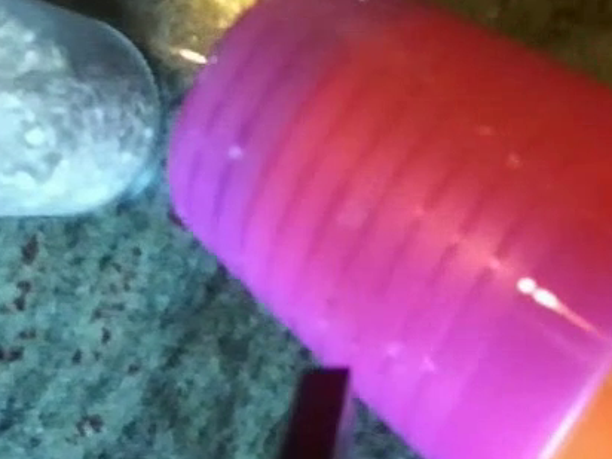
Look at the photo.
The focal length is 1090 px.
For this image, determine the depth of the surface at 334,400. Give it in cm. around 14.4 cm
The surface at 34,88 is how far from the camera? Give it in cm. around 19.1 cm
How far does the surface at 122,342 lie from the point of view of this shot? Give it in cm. around 24.9 cm
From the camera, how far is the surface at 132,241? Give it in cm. around 24.7 cm
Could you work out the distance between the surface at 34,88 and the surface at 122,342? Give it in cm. around 7.5 cm
